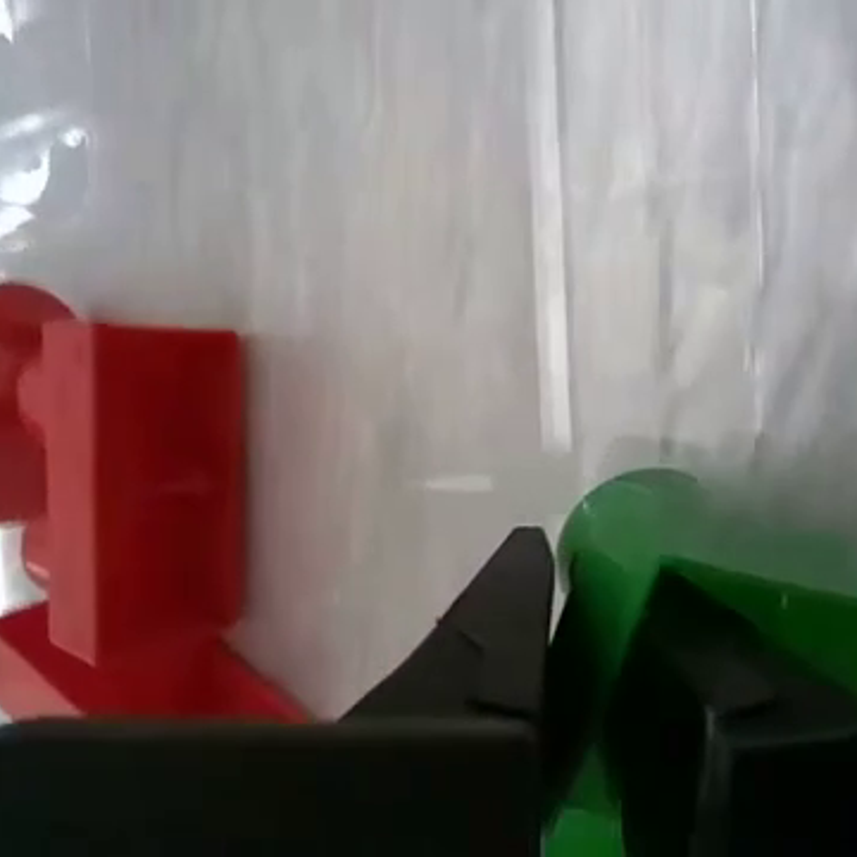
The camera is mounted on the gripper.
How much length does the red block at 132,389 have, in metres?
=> ~0.06m
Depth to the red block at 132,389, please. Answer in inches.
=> ~6in
